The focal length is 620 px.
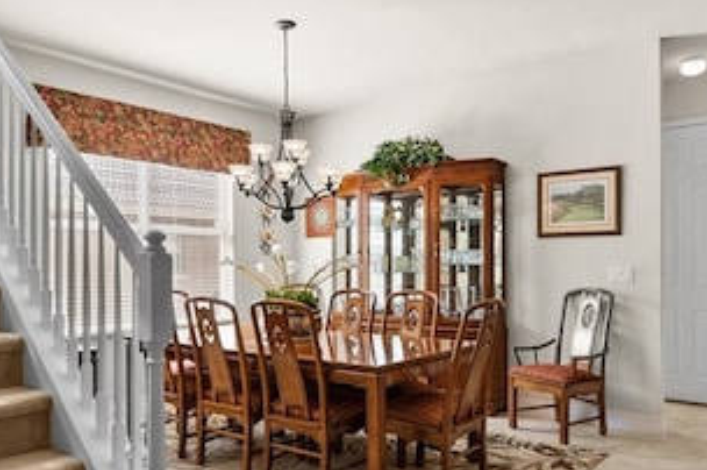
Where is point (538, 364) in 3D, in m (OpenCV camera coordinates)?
(1.36, 0.96, 4.58)

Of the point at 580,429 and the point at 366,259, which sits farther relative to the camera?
the point at 366,259

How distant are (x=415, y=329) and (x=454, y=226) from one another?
97cm

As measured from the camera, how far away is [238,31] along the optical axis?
13.9ft

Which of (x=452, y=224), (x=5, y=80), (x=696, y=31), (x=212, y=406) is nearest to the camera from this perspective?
(x=5, y=80)

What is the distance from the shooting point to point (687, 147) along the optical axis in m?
5.21

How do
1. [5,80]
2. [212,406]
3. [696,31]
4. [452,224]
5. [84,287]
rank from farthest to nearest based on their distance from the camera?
[452,224]
[696,31]
[212,406]
[5,80]
[84,287]

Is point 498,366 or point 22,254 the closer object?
point 22,254

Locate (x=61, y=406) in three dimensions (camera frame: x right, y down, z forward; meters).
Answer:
(-0.96, 0.56, 2.00)

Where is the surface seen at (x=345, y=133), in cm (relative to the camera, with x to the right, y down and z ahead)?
(-8, -97, 614)

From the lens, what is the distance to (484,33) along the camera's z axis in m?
4.35

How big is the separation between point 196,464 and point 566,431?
2.33 metres

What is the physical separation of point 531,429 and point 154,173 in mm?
3678

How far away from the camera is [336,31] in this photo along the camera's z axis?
167 inches

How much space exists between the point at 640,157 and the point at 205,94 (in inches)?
143

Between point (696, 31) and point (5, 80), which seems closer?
point (5, 80)

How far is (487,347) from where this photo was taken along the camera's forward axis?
3.06 metres

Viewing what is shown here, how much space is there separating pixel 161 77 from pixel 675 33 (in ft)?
12.8

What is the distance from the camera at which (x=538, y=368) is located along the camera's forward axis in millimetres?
4271

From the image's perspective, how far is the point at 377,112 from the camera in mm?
5889

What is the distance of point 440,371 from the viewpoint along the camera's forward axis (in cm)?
348

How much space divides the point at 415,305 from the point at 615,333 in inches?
57.4

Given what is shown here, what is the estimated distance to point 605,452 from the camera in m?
3.84
